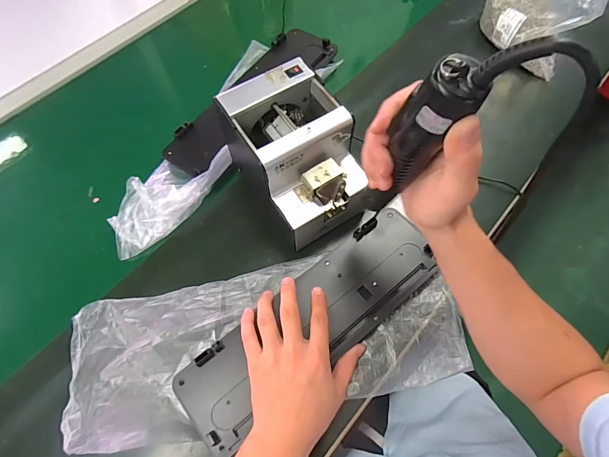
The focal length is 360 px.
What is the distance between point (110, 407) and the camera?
39.8 centimetres

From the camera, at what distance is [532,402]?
1.241 ft

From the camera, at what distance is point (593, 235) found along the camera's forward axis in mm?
1176

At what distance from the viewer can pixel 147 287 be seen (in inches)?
18.54

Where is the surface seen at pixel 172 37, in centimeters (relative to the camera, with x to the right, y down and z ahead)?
(-41.4, -60.1, 111.7)

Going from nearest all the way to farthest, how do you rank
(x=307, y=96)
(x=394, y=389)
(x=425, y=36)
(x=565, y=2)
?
(x=394, y=389), (x=307, y=96), (x=565, y=2), (x=425, y=36)

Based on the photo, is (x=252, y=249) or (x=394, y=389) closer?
(x=394, y=389)

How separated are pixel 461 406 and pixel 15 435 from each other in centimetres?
57.1

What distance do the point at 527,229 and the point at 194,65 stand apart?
4.083 ft

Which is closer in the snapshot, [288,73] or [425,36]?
[288,73]

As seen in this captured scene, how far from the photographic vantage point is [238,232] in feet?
1.687

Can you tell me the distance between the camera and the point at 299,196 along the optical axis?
0.448 metres

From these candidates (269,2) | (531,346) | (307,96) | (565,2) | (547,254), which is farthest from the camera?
(547,254)

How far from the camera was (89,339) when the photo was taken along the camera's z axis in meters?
0.423

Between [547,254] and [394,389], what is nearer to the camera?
[394,389]

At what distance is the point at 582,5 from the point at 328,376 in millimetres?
671

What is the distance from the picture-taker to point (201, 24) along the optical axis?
1121 mm

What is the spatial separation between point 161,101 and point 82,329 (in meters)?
0.988

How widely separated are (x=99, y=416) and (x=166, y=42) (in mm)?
1099

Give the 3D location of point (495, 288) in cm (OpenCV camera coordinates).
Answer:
(18.2, 5.7, 33.9)

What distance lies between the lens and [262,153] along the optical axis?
0.399 meters

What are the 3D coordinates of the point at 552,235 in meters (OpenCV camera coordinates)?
(0.815, 0.023, 1.169)

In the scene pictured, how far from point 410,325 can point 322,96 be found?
309mm
